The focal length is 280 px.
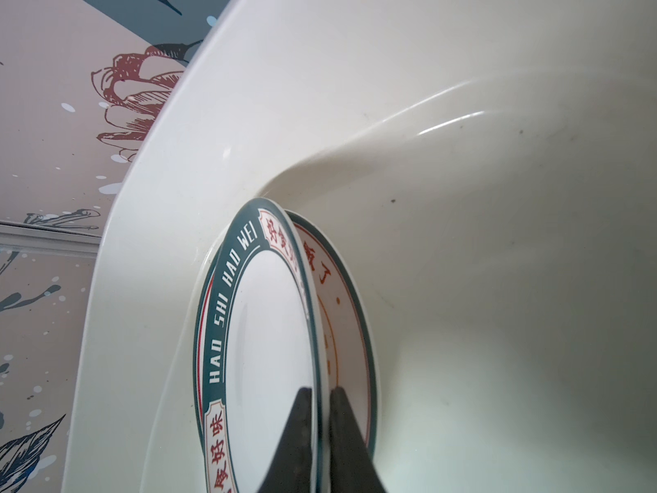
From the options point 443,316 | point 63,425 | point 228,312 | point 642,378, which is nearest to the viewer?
point 642,378

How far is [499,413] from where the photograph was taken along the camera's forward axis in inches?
4.01

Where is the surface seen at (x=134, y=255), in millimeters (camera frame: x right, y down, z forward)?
(-151, 7, 209)

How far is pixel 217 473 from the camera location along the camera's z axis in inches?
6.92

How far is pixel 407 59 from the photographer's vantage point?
99 mm

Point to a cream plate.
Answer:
(348,324)

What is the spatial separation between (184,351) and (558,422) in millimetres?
242

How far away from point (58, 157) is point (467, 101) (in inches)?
18.15

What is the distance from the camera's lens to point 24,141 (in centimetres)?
30.7

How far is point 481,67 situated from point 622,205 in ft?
0.188

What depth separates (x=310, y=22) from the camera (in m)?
0.093

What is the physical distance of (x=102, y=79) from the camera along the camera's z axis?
0.796ft

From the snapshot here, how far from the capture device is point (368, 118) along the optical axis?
127mm

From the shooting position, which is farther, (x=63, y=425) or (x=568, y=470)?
(x=63, y=425)

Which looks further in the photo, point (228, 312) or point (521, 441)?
point (228, 312)

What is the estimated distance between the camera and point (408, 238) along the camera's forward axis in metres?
0.131

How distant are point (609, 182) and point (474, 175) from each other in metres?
0.039

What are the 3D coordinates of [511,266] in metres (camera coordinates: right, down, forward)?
(0.067, 0.007, 0.104)
